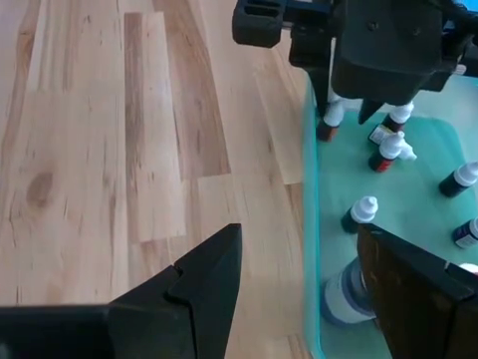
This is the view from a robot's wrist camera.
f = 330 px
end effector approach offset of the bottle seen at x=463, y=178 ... 16.9 centimetres
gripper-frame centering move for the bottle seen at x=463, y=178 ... right: 15.5 centimetres, then down: 4.1 centimetres
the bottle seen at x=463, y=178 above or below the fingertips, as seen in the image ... above
